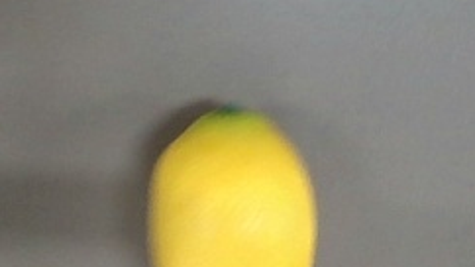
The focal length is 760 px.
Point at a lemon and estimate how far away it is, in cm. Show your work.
Pixel: (234, 230)
Edges: (150, 222), (315, 222)
Size in pixels = 315 − 150 = 165 px
Physical size ≈ 5.9 cm
Depth = focal length × physical size ÷ size in pixels = 760 × 5.9 ÷ 165 = 27.2 cm
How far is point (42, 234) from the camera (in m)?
0.321
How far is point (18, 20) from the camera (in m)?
0.299
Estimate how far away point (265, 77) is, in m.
0.309
